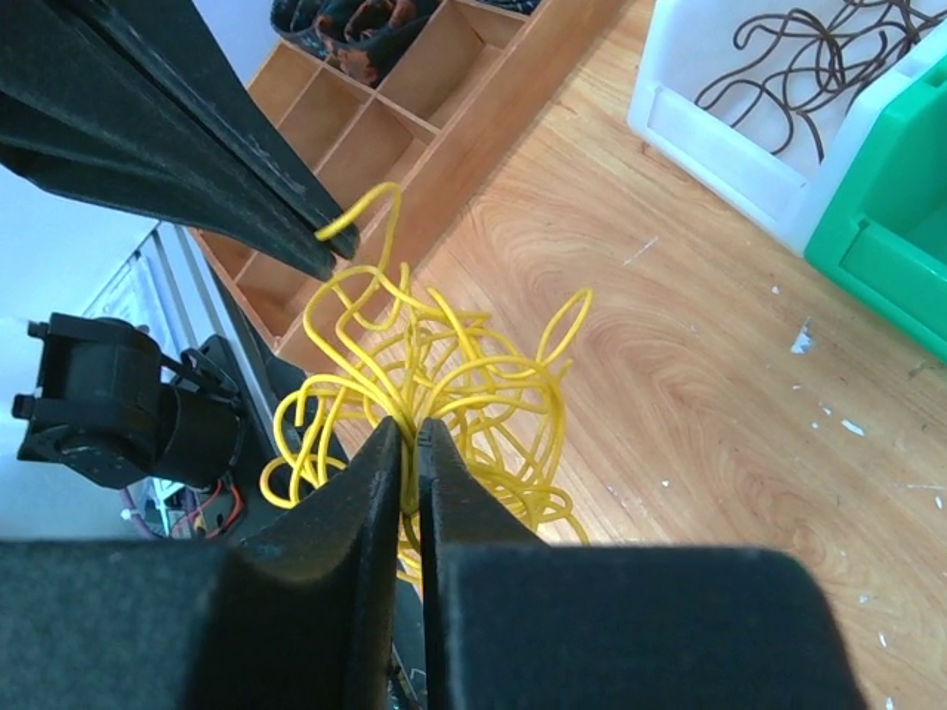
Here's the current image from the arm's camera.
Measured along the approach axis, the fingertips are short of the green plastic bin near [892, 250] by 9.5 cm.
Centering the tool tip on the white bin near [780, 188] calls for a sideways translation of 14.7 cm to the right.
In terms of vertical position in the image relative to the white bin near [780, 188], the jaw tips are further down.
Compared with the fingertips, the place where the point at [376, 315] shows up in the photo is higher.
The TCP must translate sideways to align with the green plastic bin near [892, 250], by 16.9 cm to the right.
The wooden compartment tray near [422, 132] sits 31.9 cm from the gripper's fingertips.
